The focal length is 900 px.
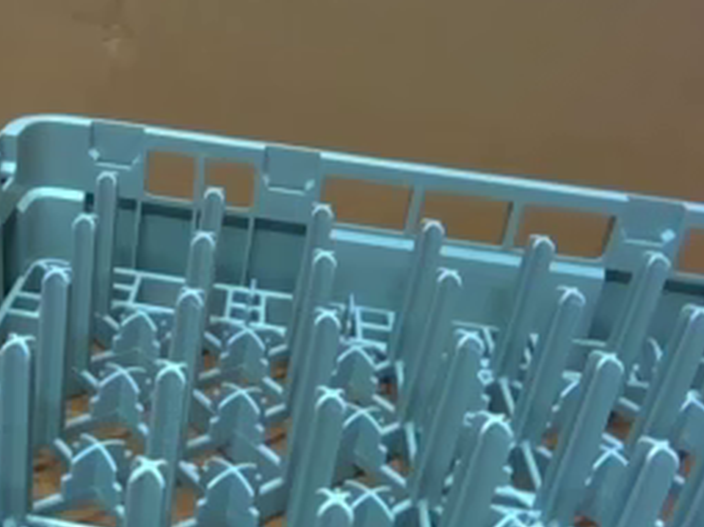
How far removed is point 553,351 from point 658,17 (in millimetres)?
246

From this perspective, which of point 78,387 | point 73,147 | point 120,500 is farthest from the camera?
point 73,147

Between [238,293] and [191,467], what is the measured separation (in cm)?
14.8

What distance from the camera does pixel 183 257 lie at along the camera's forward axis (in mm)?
502

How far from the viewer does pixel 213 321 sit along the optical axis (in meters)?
0.470

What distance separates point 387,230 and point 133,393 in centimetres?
17.6

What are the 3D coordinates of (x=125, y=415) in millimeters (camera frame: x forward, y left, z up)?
(380, 98, -66)

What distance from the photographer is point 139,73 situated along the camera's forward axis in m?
0.571

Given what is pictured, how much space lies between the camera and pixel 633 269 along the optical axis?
0.510 metres

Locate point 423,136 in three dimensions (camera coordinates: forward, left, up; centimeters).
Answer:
(58.7, -4.2, 8.0)

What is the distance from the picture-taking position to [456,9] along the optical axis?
555 mm

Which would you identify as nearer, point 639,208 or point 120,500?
point 120,500

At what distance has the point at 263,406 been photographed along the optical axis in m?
0.419

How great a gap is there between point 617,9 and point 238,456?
0.348 metres

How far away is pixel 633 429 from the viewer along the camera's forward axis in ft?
1.500

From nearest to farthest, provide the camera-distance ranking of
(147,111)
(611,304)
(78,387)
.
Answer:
(78,387), (611,304), (147,111)

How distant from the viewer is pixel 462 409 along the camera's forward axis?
352 millimetres

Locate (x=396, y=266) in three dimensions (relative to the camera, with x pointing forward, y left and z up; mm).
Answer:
(491, -21, -1)

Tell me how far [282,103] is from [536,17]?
0.514 feet

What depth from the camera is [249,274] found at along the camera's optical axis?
498mm

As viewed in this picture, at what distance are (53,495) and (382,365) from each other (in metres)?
0.186

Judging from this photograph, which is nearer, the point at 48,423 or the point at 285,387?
the point at 48,423

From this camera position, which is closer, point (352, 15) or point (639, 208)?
point (639, 208)
